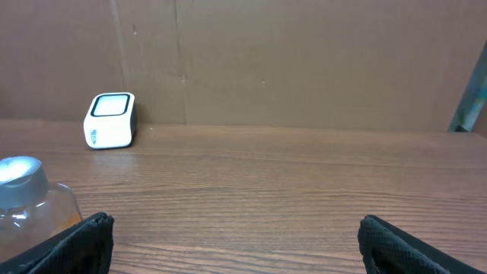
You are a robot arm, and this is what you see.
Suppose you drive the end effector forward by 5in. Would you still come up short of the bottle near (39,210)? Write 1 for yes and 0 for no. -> 0
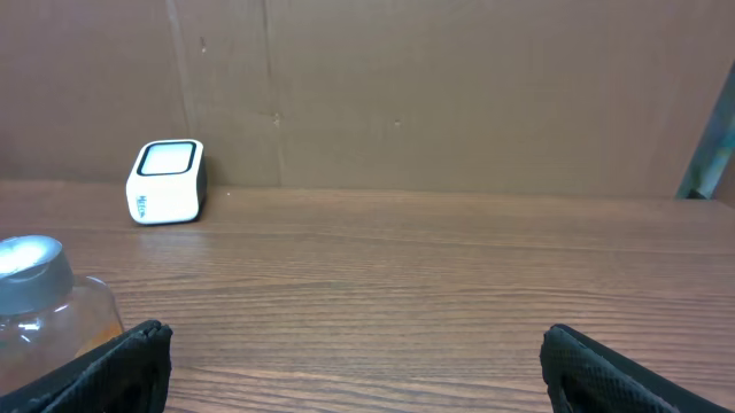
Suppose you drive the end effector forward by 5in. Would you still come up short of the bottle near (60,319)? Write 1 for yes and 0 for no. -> 0
